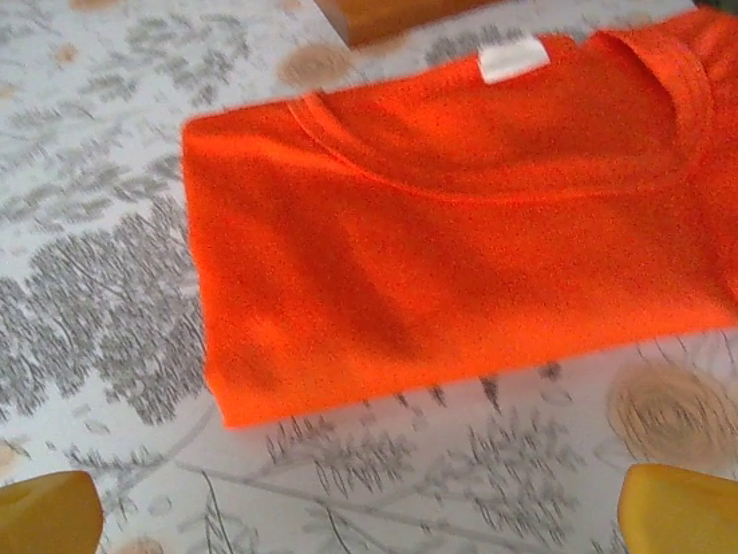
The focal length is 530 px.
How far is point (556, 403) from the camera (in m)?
0.173
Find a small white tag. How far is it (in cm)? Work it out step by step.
Pixel: (505, 62)
Edge pixels: (479, 67), (546, 50)
Size in the image = sqrt((546 - 479)**2 + (67 - 50)**2) = 69 px
Real size ~ 2.6 cm
Depth = focal length * real size / size in the image = 530 * 2.6 / 69 = 20.0 cm
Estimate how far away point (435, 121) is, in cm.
20.4
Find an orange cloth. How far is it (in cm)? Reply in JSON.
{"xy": [434, 227], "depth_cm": 17.8}
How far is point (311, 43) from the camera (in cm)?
29.7
